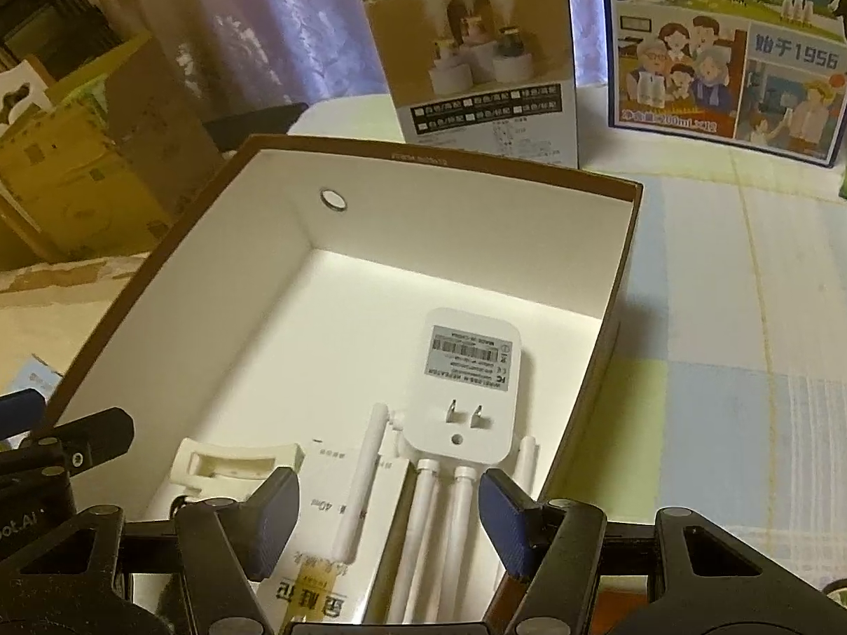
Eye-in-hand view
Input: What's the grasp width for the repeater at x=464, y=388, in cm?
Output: 5.6
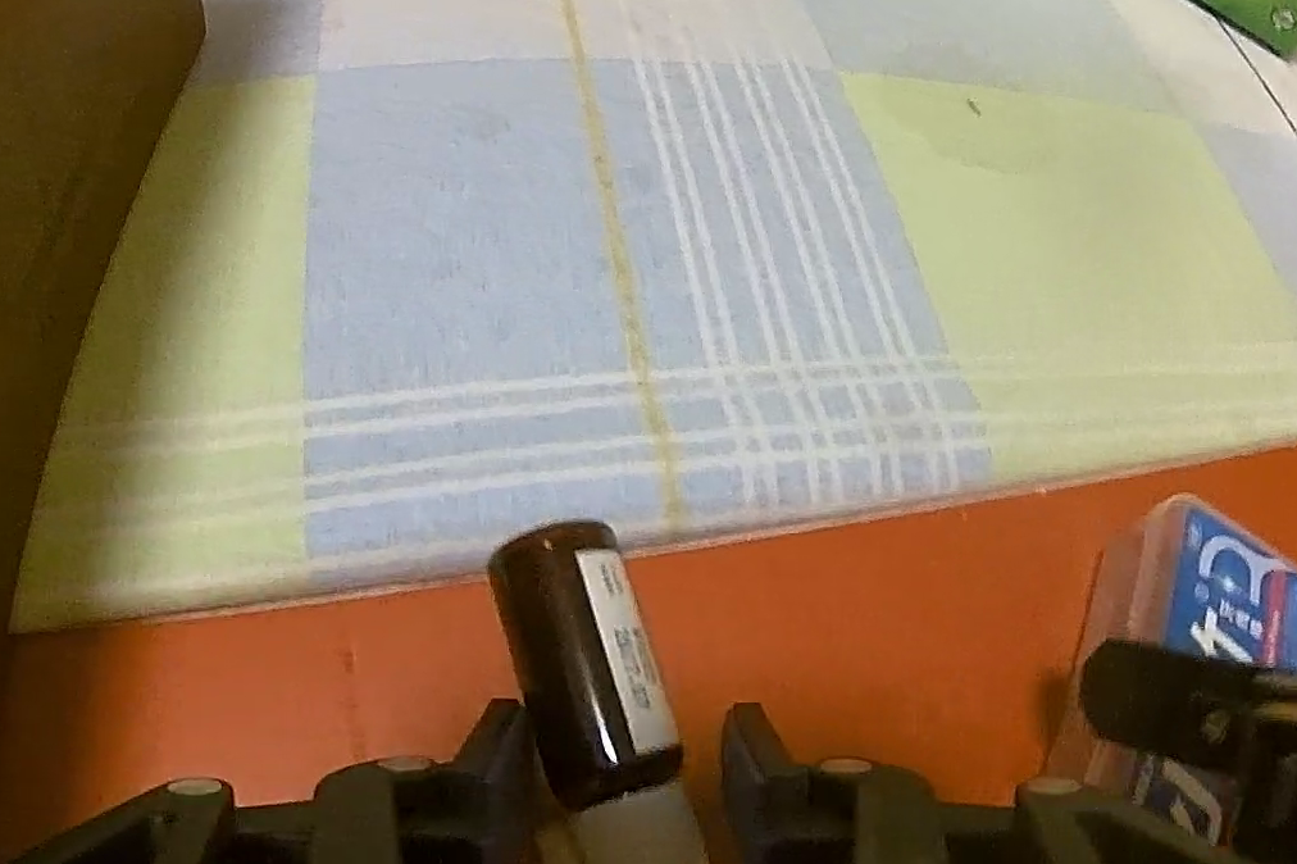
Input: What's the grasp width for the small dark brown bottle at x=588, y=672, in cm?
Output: 2.2
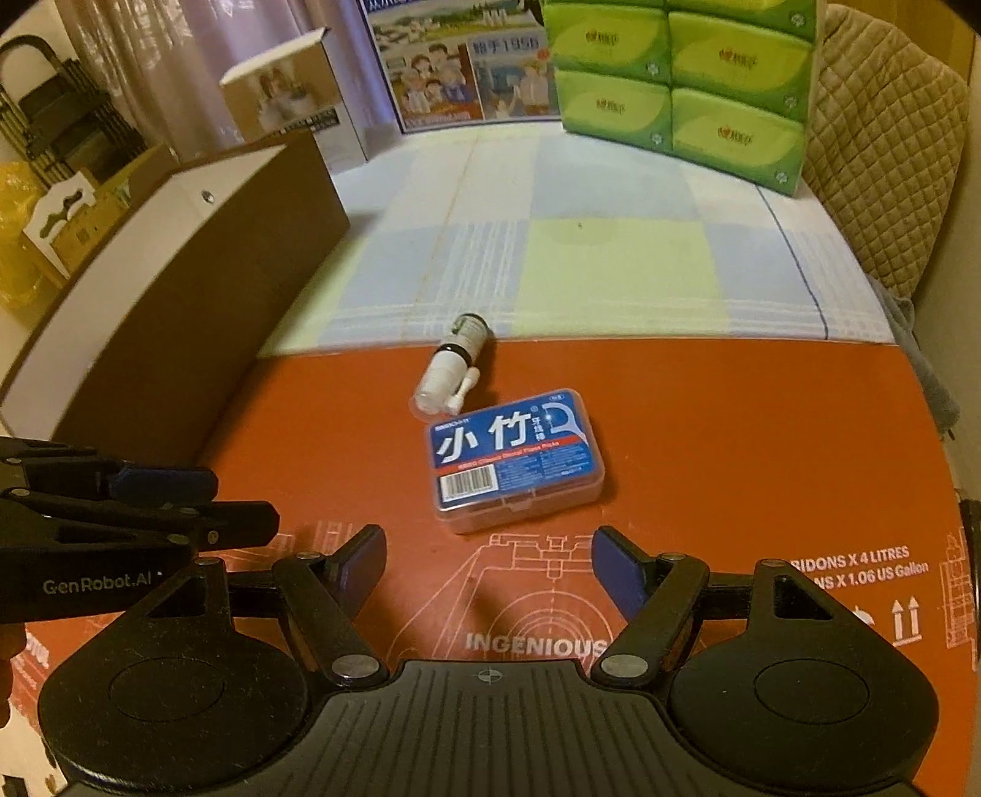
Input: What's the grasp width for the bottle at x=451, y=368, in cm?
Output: 2.9
